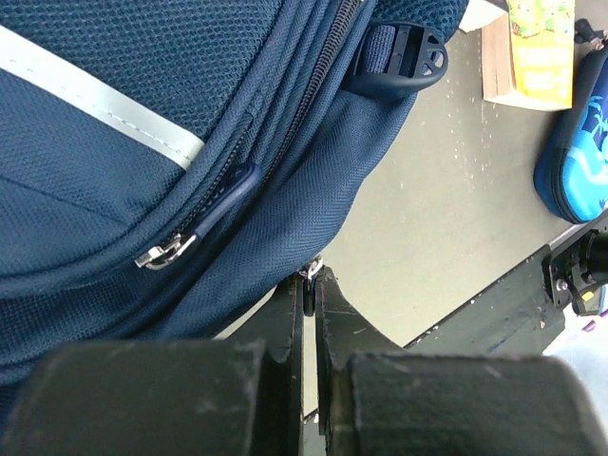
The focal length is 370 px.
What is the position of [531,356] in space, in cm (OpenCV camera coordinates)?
(2.0, 1.2, 3.4)

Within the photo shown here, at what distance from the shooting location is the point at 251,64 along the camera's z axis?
0.115 metres

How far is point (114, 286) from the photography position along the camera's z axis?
0.117 m

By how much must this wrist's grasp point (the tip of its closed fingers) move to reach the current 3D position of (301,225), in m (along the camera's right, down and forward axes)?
(-0.003, -0.020, -0.028)

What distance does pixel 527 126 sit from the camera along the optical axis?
1.274 feet

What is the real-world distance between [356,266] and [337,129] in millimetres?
155

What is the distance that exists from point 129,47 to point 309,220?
0.228 ft

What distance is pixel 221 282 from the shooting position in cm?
11.8

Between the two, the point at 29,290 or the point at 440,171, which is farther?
the point at 440,171

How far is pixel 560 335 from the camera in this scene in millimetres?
444

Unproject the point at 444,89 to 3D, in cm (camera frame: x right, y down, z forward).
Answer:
(11.5, -11.8, 31.3)

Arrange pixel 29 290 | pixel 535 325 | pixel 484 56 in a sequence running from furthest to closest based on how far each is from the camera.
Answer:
pixel 535 325
pixel 484 56
pixel 29 290

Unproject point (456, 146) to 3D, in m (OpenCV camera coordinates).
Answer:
(0.130, -0.072, 0.326)

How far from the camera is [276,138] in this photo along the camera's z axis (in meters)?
0.130

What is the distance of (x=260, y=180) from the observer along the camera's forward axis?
131mm

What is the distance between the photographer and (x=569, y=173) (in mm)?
370

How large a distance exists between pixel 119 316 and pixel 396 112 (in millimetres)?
124

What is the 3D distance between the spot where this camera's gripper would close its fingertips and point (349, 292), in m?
0.128

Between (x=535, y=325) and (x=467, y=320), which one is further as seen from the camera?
(x=535, y=325)

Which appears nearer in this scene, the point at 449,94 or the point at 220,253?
the point at 220,253

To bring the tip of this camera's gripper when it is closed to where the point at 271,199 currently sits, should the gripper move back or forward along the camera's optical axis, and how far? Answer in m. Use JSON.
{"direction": "back", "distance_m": 0.023}

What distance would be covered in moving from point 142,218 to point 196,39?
5.3cm

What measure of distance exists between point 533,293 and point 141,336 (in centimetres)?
42.0

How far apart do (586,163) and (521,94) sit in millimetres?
122

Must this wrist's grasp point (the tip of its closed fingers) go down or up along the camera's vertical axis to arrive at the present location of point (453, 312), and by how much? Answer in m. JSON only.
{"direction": "down", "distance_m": 0.057}

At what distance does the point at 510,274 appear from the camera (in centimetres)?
38.6

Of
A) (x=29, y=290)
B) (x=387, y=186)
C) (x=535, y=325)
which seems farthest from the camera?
(x=535, y=325)
